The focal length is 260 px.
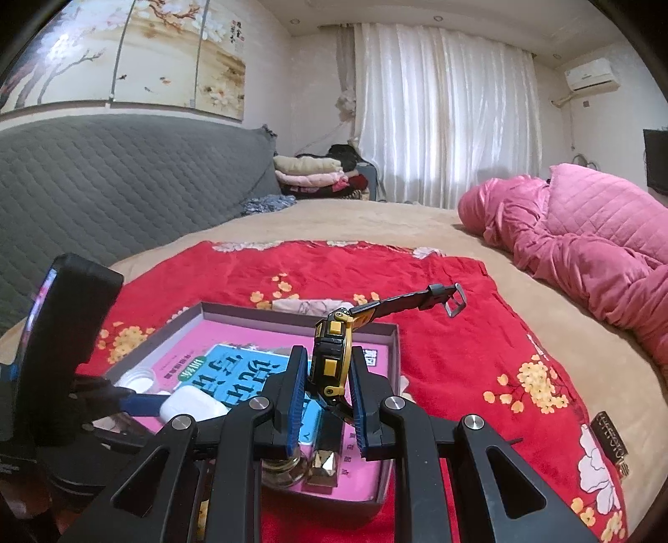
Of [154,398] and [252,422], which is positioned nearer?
[252,422]

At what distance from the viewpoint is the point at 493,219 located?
2.410 ft

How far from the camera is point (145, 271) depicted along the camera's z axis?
57.8 cm

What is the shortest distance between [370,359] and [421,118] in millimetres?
2791

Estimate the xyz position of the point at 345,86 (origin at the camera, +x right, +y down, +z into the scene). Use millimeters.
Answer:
(178, -2216, 2222)

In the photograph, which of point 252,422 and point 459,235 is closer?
point 252,422

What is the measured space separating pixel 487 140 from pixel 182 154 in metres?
2.818

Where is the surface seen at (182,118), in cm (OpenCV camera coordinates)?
(-73.4, -83.8, 92.7)

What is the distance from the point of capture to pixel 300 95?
91.99 inches

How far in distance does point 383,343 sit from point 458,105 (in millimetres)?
2885

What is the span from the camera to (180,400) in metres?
0.159

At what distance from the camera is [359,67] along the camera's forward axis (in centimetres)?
204.5

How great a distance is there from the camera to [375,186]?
2559 mm

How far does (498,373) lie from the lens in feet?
0.840

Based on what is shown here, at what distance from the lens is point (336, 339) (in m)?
0.110

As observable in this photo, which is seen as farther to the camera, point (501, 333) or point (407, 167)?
point (407, 167)

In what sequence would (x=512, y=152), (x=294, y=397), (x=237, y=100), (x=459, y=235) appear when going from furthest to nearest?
(x=512, y=152)
(x=237, y=100)
(x=459, y=235)
(x=294, y=397)

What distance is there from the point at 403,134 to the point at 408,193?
0.657 meters

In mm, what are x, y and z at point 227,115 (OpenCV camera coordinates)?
(-725, -1222, 1438)

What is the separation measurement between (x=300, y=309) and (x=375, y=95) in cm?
278.5

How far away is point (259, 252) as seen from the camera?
645mm

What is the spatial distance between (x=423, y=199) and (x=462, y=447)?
284.8 centimetres

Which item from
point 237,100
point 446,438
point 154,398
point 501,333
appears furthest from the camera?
point 237,100
